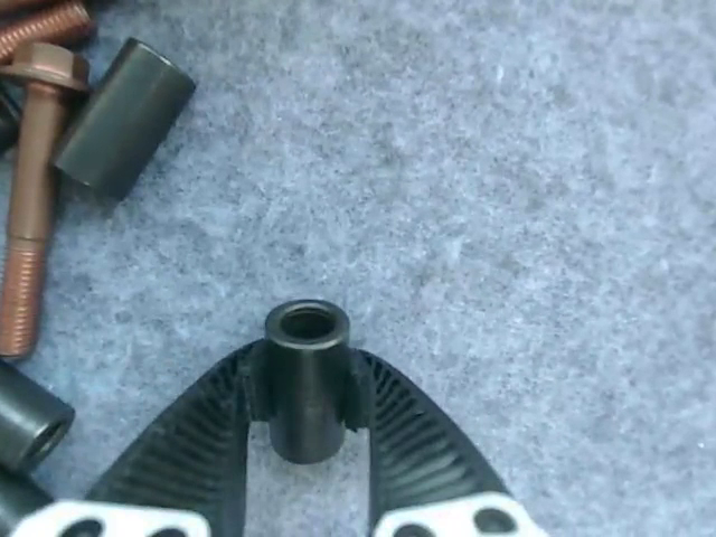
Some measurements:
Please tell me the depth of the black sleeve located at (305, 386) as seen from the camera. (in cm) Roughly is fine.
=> Somewhere near 11 cm.
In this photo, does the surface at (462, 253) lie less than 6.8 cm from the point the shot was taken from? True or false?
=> False
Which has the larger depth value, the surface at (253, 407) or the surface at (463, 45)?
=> The surface at (463, 45), it's more distant.
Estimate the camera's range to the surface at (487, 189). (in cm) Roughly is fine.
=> 13 cm or so.
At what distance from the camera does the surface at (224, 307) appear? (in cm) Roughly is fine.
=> The surface at (224, 307) sits about 13 cm away.
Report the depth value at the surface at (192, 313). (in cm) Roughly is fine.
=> The surface at (192, 313) sits about 13 cm away.
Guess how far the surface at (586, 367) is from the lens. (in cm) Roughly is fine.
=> Looks like 13 cm.
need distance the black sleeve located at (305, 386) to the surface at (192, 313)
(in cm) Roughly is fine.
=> The distance is about 5 cm.
